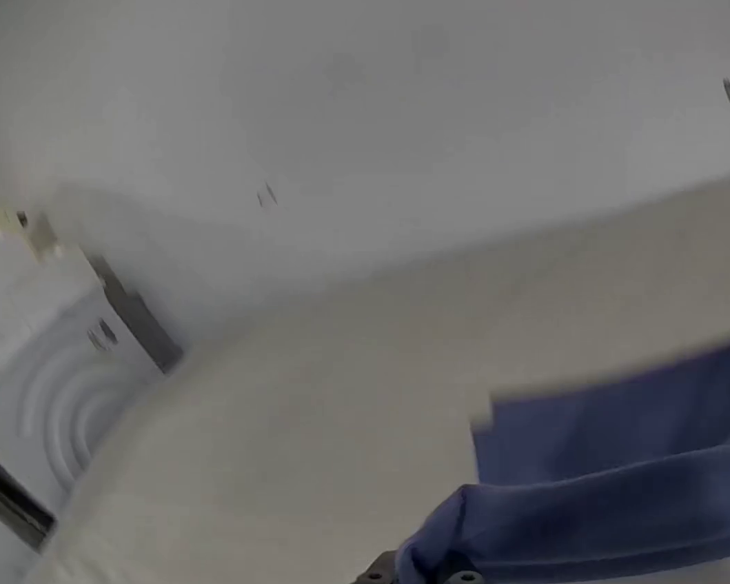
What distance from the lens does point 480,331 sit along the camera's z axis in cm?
40.9

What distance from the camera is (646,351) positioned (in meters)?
0.26

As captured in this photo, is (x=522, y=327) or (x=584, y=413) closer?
(x=584, y=413)

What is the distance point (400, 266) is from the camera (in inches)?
29.93

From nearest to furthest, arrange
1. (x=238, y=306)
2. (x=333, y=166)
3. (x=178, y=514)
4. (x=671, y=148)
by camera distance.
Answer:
(x=178, y=514), (x=671, y=148), (x=333, y=166), (x=238, y=306)

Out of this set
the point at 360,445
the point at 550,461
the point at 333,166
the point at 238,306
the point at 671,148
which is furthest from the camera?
the point at 238,306

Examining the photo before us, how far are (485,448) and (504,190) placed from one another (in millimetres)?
587

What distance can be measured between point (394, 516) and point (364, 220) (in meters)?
0.67

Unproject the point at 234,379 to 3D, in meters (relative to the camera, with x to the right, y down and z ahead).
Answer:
(-0.225, 0.139, 0.633)

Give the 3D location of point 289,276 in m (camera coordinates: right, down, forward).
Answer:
(-0.185, -0.041, 0.965)

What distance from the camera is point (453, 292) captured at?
0.53m

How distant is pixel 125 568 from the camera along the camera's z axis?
323mm

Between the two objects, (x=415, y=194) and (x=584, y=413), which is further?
(x=415, y=194)

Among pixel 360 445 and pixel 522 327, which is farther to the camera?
pixel 522 327

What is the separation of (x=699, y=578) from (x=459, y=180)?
724mm

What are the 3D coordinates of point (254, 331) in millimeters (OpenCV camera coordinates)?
(-242, 78, 832)

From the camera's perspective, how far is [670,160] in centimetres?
56.5

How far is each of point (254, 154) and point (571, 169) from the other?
0.65m

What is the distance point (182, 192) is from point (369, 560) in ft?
3.19

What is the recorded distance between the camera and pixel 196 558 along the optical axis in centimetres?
29.0

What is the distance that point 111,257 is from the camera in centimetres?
113.9

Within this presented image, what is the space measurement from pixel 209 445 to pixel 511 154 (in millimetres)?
693

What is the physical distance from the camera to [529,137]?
2.138ft
